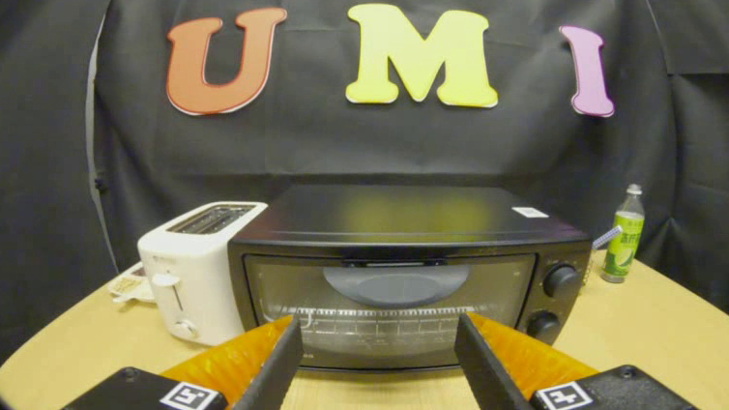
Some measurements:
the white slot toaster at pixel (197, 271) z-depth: 27.9 centimeters
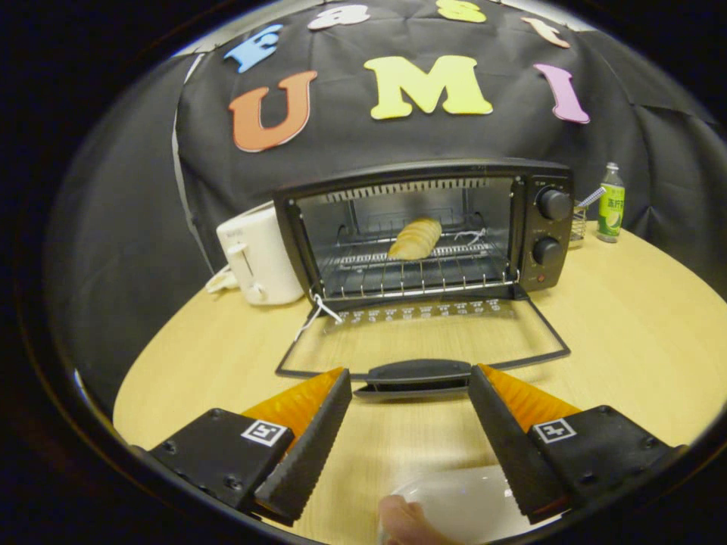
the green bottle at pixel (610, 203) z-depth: 28.8 centimeters
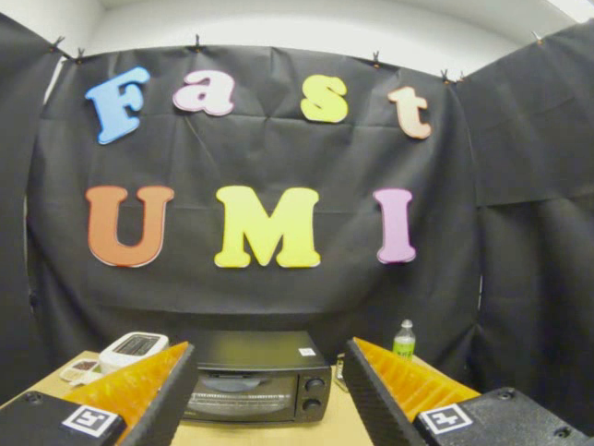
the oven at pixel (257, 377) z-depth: 47.0 centimeters
